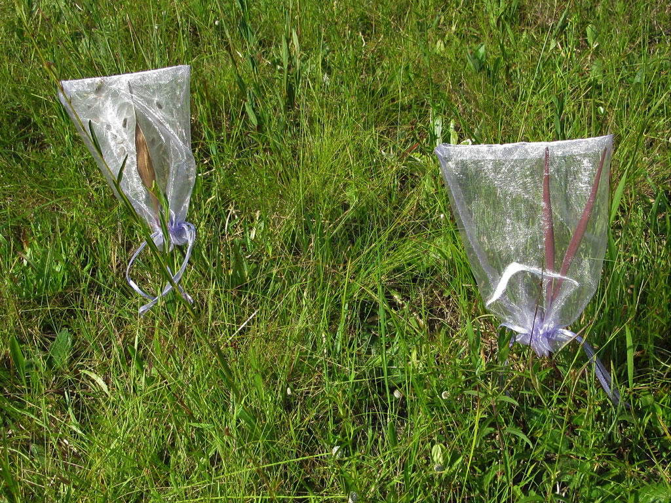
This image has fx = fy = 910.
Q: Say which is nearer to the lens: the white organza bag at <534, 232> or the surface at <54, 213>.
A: white organza bag at <534, 232>
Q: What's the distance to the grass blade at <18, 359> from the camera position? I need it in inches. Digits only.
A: 29
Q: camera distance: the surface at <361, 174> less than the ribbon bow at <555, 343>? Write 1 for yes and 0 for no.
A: 0
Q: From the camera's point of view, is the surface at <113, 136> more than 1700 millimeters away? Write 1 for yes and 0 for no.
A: 0
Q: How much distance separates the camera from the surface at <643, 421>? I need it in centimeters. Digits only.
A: 65
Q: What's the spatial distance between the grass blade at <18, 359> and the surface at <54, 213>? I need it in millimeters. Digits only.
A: 170
